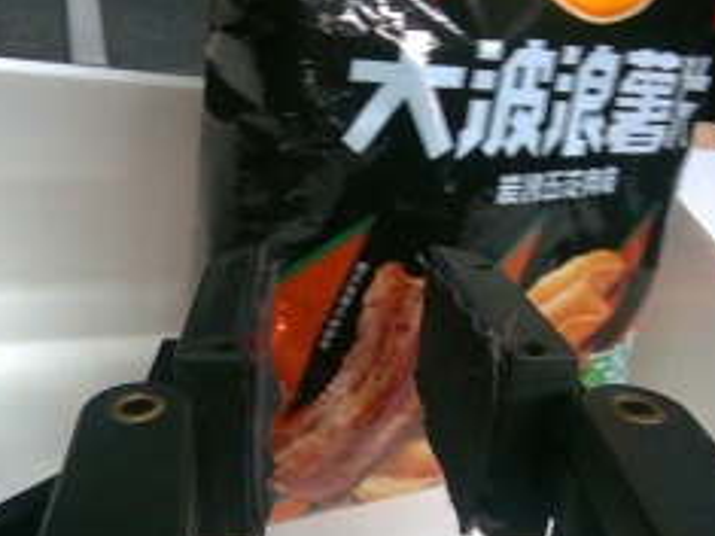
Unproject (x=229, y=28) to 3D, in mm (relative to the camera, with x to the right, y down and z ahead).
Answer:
(-23, -42, 116)

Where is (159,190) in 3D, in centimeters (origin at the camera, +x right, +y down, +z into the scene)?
(-5.8, -2.3, 18.9)

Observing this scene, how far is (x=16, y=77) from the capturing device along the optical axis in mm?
151

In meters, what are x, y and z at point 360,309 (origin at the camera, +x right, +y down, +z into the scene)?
(0.000, 0.009, 0.140)

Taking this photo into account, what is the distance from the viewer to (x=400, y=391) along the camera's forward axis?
15.0cm

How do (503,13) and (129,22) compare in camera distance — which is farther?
(129,22)

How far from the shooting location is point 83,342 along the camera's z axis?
7.89 inches

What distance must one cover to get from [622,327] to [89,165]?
15.2cm

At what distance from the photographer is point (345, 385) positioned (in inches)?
5.74

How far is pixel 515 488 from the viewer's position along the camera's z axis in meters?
0.082

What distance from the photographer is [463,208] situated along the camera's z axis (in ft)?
0.458

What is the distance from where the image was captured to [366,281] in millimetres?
138

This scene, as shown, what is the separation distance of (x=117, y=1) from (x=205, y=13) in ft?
0.684

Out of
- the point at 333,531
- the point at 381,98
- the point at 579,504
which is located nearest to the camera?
the point at 579,504

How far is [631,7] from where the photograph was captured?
148 millimetres

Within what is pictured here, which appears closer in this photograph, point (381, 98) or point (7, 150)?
point (381, 98)

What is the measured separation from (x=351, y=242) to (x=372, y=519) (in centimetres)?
10.7

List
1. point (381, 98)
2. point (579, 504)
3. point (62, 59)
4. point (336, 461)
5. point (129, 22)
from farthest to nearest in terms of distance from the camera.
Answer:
point (129, 22), point (62, 59), point (336, 461), point (381, 98), point (579, 504)

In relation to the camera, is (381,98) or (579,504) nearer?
(579,504)

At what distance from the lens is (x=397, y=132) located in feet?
0.414

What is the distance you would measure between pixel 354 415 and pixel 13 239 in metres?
0.113

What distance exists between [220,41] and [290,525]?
136 mm

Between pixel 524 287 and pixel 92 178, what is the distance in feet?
0.386
